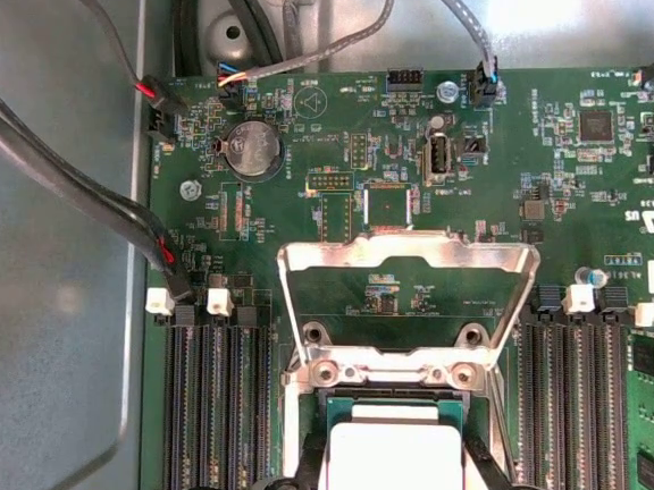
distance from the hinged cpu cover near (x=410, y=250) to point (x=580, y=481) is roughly 11 centimetres
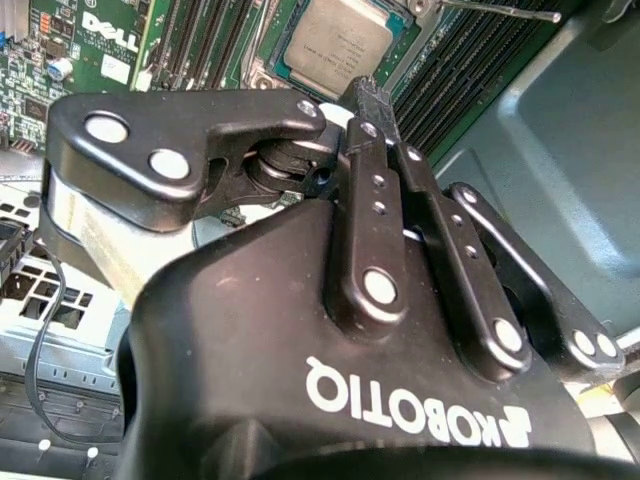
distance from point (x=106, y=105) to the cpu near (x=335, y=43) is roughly 14 centimetres
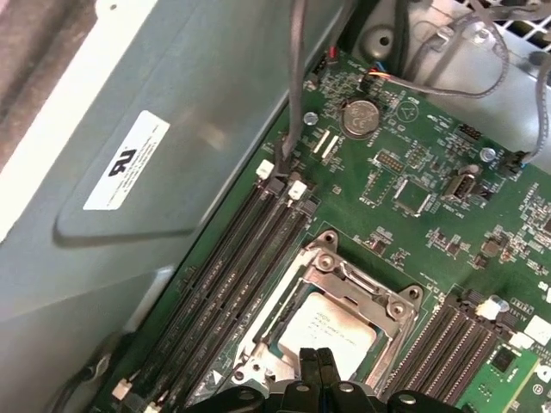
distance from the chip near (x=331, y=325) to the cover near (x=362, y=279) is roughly 3 centimetres
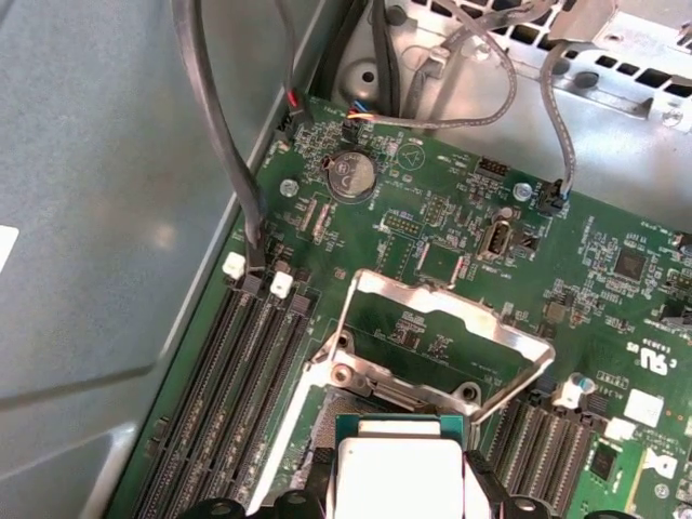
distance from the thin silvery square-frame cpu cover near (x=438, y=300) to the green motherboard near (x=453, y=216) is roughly 7 centimetres
